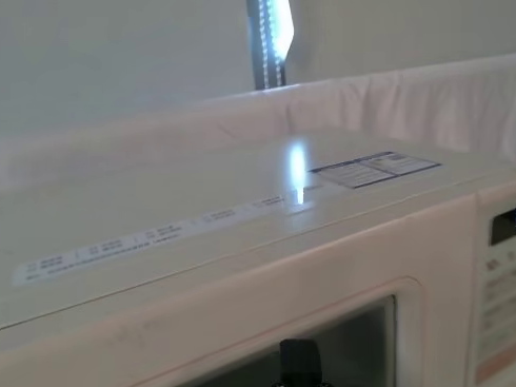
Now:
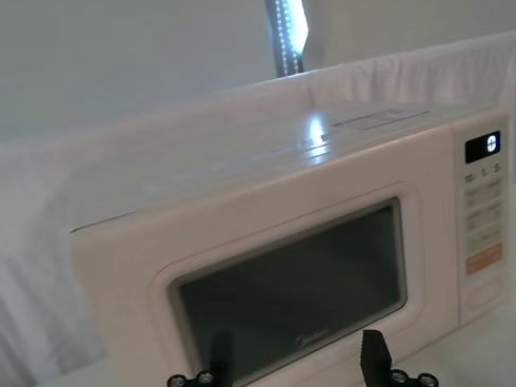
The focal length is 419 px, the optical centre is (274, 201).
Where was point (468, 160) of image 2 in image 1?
[492, 242]
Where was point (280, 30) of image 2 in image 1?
[262, 31]
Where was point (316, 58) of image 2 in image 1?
[301, 66]
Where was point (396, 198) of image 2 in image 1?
[393, 296]
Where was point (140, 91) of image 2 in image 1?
[87, 92]
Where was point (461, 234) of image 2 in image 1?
[474, 336]
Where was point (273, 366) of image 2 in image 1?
out of view
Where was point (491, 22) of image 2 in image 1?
[496, 42]
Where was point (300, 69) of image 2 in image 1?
[282, 78]
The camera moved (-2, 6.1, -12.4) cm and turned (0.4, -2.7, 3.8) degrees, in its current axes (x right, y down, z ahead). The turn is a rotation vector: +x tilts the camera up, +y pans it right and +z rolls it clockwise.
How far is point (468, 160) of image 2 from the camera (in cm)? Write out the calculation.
Same point in image 1: (492, 242)
Lens distortion: small
Without the rotation = (492, 242) rotated by (-0.4, 2.7, -3.8) degrees = (520, 230)
Disparity in y = 230 − 160 = 70 px
Pixels from centre = 230 − 201 = 29 px
Depth = (focal length × move down − pixels from centre × move ahead) / disparity = (419 × 6.1 − 29 × (-12.4)) / 70 = (2555.9 − (-359.6)) / 70 = 2915.5 / 70 = 41.6 cm
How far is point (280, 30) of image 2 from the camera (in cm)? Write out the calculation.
Same point in image 1: (262, 31)
Lens distortion: small
Without the rotation = (262, 31) rotated by (-0.4, 2.7, -3.8) degrees = (271, 35)
Disparity in x = 271 − 280 = -9 px, too small to triangulate
Depth by eye ≈ 88.8 cm
